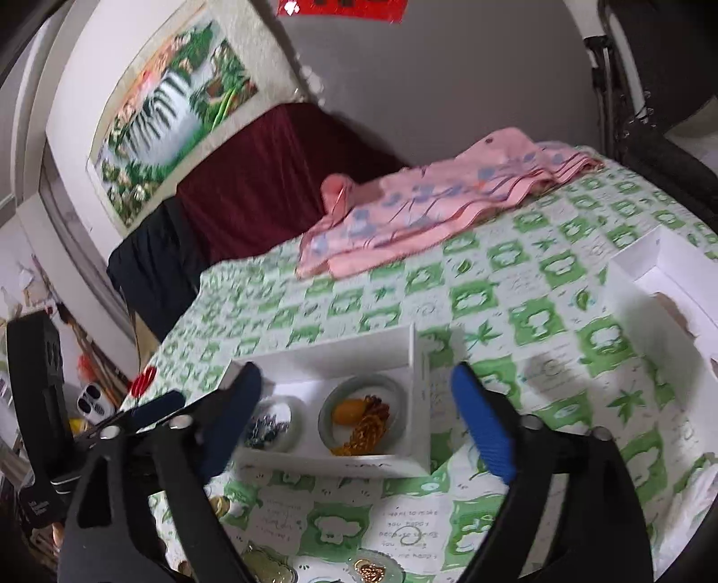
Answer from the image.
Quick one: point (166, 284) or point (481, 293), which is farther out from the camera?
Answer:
point (166, 284)
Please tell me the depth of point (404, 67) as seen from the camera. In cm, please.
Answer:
48.6 centimeters
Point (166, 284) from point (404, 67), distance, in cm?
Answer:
101.1 centimeters
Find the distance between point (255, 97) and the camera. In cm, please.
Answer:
55.4 centimeters
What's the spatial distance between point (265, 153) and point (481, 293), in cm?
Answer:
49.0 centimeters
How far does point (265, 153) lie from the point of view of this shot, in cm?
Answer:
49.2 centimeters
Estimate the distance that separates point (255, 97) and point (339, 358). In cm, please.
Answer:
70.9 centimeters
